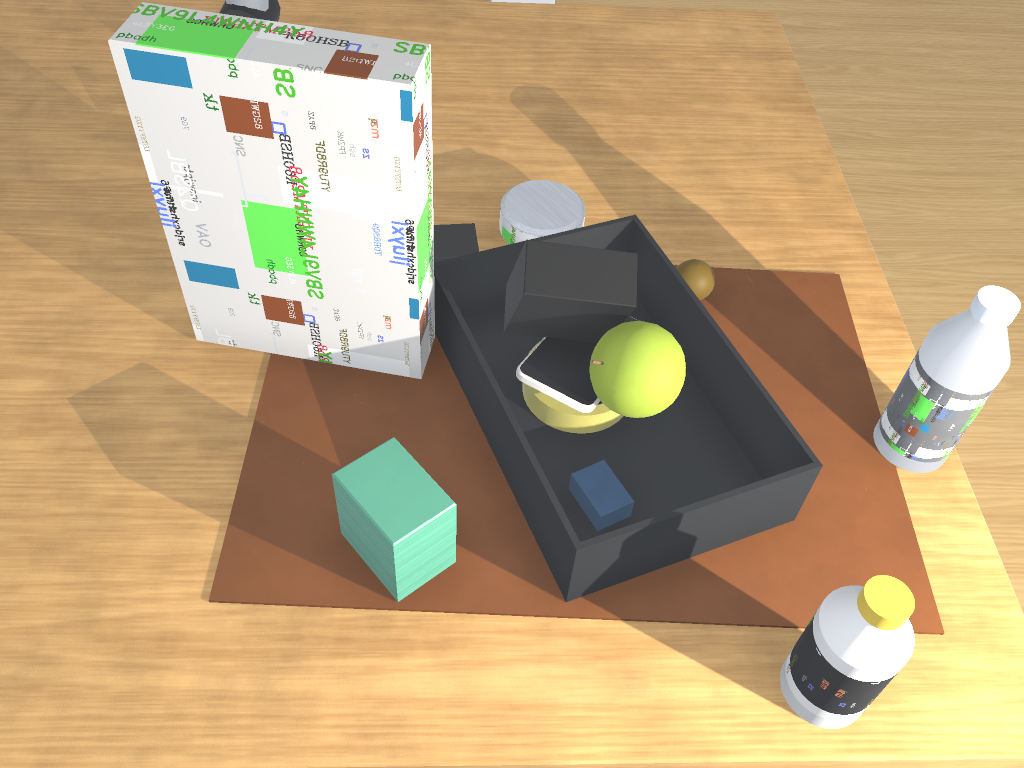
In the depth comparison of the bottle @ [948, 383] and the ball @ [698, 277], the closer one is the bottle.
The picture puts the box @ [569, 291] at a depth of 0.714m.
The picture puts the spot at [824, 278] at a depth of 0.937m.
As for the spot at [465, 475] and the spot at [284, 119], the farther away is the spot at [465, 475].
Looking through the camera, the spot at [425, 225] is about 0.726m away.
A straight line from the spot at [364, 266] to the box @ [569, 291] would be 0.160m long.
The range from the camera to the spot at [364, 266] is 0.733m.
